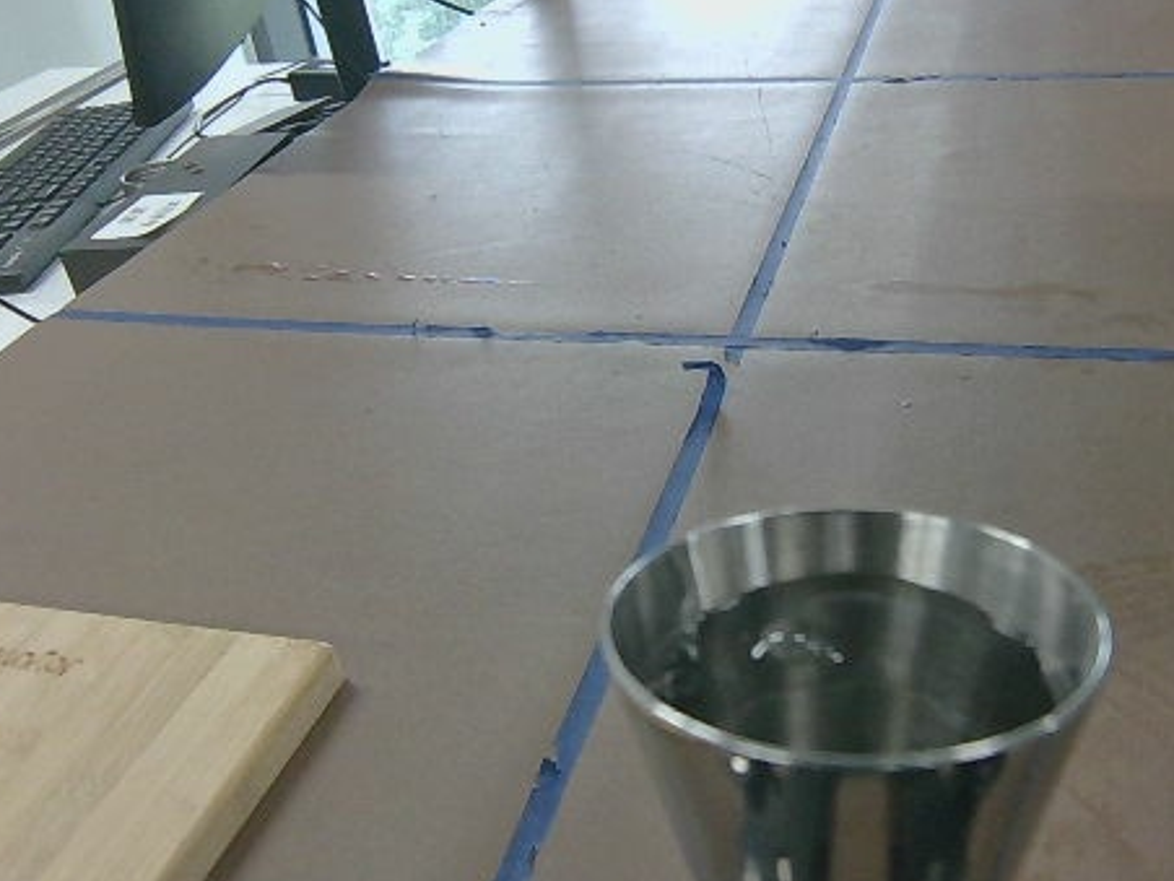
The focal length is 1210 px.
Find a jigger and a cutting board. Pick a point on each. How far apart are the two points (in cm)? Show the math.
Jigger: pixel (855, 687), depth ≈ 15.7 cm
Cutting board: pixel (128, 741), depth ≈ 37.6 cm
Difference in the image plane ≈ 22.0 cm
Depth difference = 37.6 - 15.7 = 21.9 cm
Total distance = √(difference in the image plane² + depth difference²) = √(22.0² + 21.9²) = 31.0 cm
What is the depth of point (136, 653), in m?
0.409
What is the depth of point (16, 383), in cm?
61.8
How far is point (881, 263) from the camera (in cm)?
65.5
